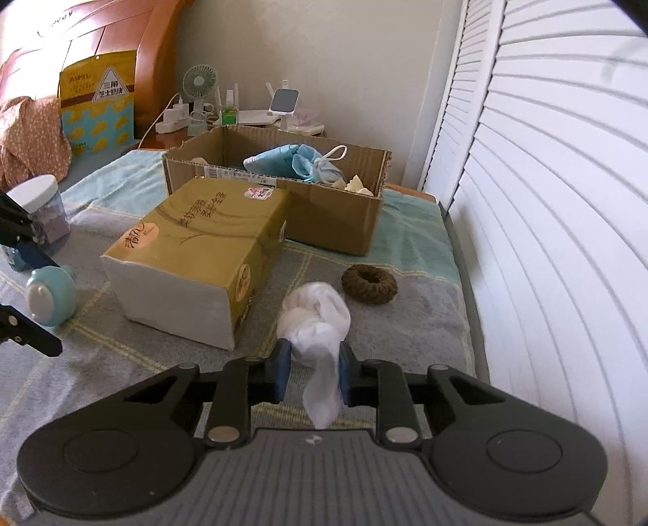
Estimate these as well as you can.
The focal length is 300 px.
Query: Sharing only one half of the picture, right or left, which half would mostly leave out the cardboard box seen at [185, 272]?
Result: right
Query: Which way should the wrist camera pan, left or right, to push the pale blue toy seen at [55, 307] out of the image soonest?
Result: right
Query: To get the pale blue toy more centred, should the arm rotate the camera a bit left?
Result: yes
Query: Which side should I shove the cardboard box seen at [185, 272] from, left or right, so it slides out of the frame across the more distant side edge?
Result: left
